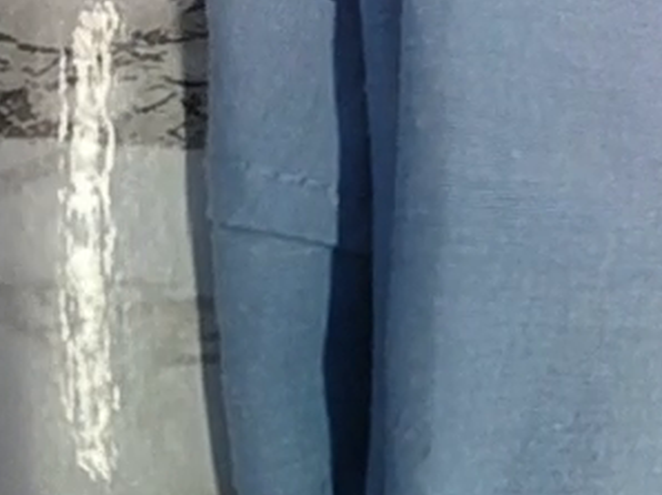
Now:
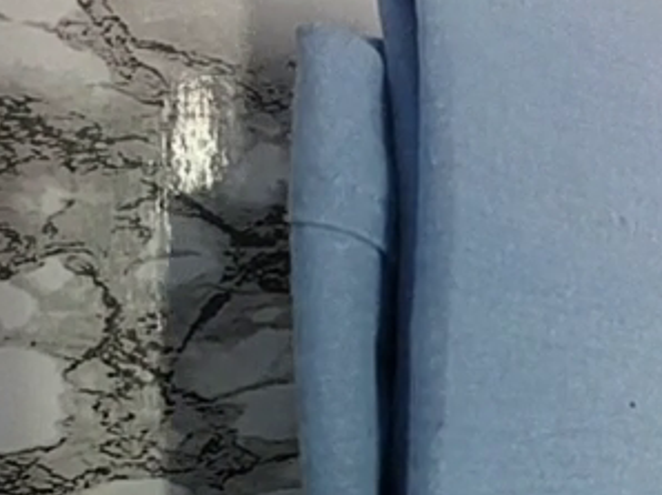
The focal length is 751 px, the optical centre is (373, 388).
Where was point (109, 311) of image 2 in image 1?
out of view
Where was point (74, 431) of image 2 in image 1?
out of view
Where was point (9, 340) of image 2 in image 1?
out of view
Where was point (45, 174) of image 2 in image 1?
out of view
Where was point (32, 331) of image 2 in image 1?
out of view
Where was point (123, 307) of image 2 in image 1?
out of view
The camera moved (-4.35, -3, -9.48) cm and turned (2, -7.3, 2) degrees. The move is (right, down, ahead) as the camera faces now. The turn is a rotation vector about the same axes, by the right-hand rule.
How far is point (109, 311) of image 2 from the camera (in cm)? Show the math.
Same point in image 1: out of view, so can't triangulate
Depth ~ 14.1 cm
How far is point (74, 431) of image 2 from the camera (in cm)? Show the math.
Same point in image 1: out of view, so can't triangulate
Depth ~ 13.9 cm
